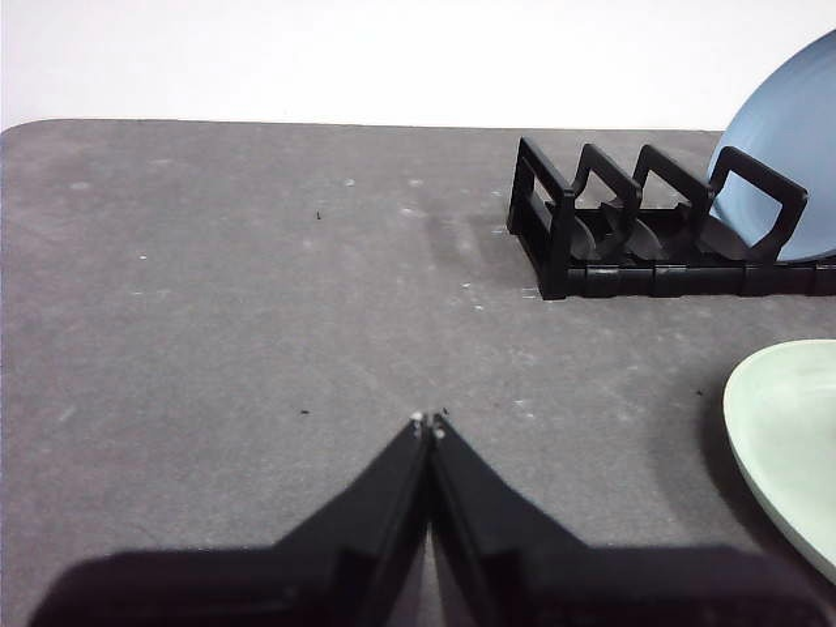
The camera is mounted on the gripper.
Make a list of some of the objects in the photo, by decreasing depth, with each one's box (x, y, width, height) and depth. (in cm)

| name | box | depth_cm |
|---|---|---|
| light blue plate | [709, 30, 127, 231] | 49.0 |
| black dish rack | [508, 137, 328, 162] | 41.0 |
| pale green plate | [724, 340, 112, 243] | 32.4 |

